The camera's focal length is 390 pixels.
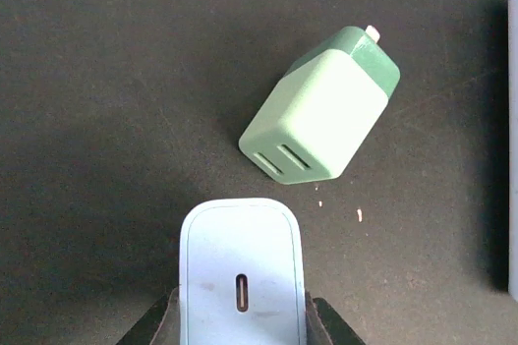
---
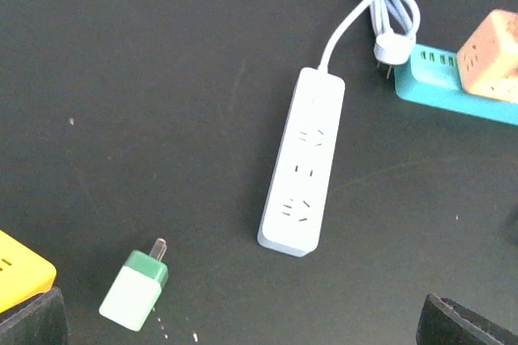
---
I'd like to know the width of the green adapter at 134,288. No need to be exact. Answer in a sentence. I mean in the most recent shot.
The real width of the green adapter at 134,288 is roughly 3 cm.

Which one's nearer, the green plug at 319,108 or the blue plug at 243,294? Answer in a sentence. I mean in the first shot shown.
Between the green plug at 319,108 and the blue plug at 243,294, the one that comes first in depth is the blue plug.

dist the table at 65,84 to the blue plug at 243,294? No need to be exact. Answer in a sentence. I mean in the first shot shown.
The segment joining the table at 65,84 and the blue plug at 243,294 has a length of 9 cm.

